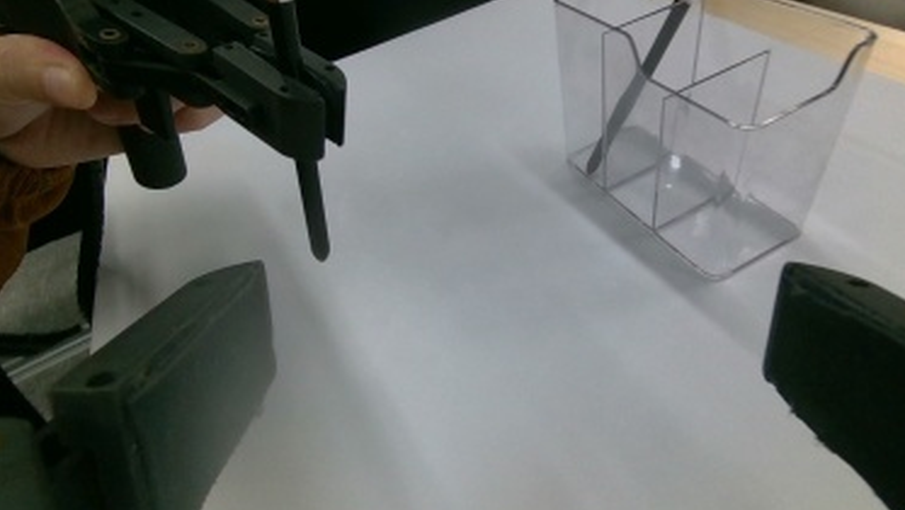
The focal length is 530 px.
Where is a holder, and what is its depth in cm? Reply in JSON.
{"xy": [712, 115], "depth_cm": 19.8}
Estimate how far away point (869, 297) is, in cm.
7.0
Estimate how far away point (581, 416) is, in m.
0.213
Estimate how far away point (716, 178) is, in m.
0.211
